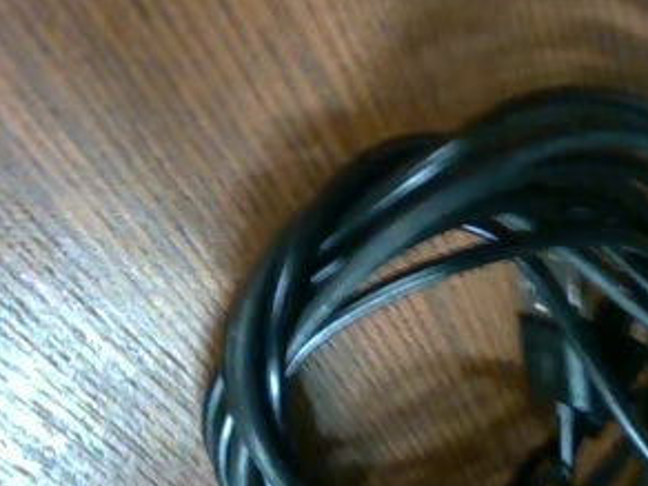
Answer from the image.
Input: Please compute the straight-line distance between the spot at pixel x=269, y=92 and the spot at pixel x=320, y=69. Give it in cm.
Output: 0.8
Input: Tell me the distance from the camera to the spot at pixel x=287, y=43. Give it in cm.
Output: 9.8
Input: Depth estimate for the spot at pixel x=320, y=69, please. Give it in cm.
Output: 10.0
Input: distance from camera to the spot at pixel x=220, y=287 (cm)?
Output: 11.5
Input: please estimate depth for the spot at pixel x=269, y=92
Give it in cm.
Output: 10.1
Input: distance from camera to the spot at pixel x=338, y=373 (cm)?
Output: 13.0
